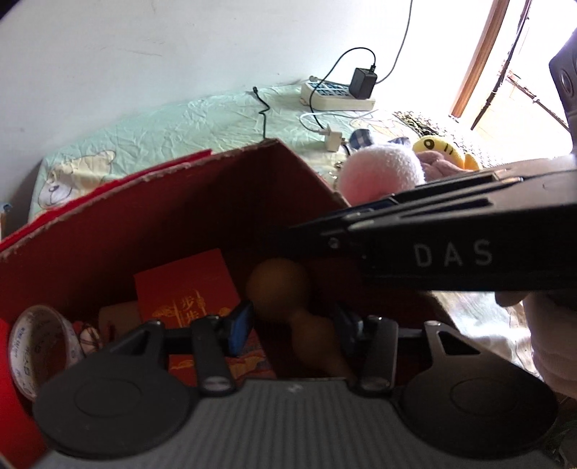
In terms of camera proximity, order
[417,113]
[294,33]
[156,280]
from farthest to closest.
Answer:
[417,113], [294,33], [156,280]

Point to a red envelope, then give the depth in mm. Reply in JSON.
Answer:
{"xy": [184, 285], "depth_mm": 195}

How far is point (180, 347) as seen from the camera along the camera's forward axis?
8.7 cm

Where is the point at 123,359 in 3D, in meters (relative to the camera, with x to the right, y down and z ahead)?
(-0.051, 0.035, 0.061)

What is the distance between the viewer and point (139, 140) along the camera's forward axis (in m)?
0.37

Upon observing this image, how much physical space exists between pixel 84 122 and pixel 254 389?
55.7 centimetres

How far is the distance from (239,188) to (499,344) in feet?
1.14

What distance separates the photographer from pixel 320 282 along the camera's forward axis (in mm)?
214

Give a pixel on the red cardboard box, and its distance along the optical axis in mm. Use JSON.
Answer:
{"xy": [216, 173], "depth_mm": 179}

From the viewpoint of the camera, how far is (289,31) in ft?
1.54

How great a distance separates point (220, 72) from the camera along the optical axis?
0.47 metres

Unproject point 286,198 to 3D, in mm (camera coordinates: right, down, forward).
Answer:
(-8, -32, 209)

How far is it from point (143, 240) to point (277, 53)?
53.7 centimetres

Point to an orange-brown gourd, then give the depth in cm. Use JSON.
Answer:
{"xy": [280, 289], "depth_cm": 19.4}

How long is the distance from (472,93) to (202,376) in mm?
1619

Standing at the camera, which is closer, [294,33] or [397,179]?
[397,179]

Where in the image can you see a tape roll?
(40, 343)

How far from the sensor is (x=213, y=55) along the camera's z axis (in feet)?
1.40

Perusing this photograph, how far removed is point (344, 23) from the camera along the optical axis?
0.51 metres

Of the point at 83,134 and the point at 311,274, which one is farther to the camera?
the point at 83,134

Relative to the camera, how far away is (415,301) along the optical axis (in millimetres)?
134
